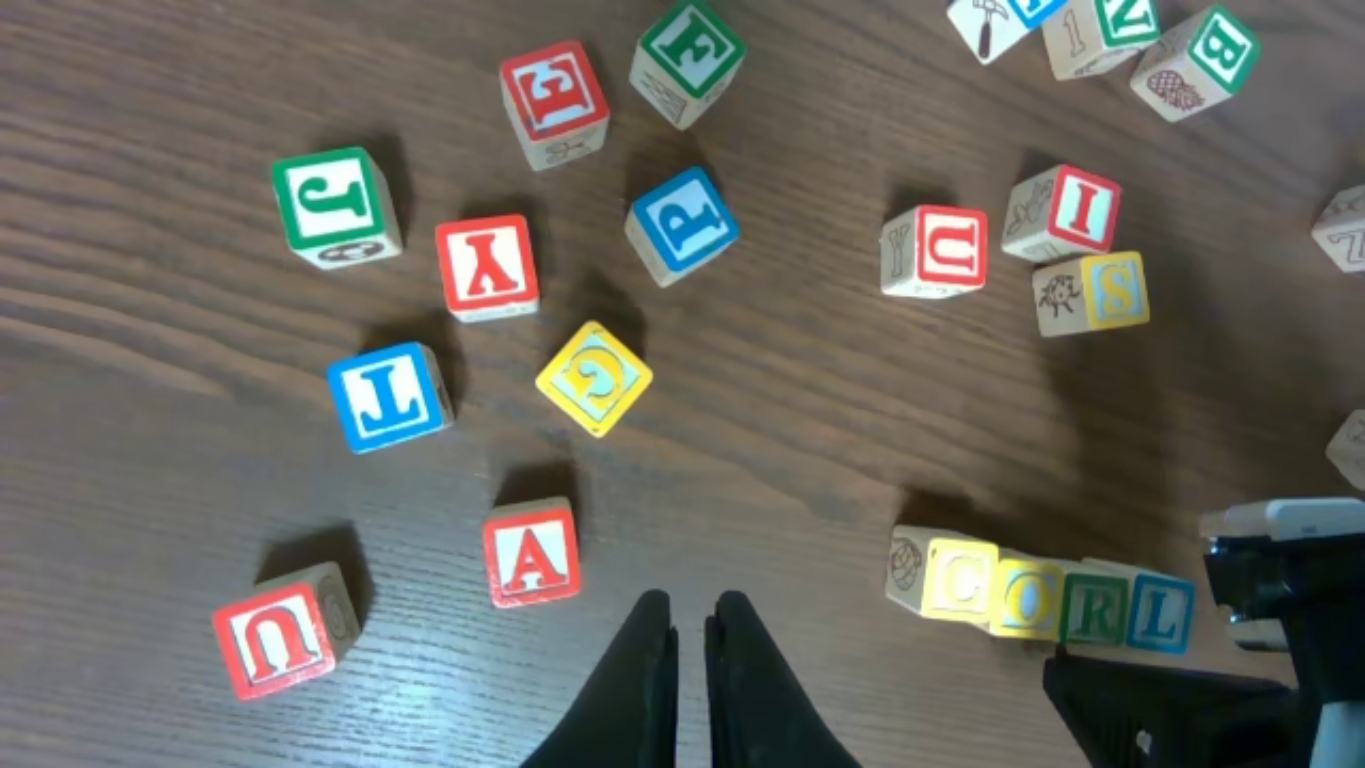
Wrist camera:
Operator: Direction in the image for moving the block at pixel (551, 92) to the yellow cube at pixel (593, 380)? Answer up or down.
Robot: Down
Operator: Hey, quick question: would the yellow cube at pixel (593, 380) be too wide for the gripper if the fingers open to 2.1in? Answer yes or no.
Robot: No
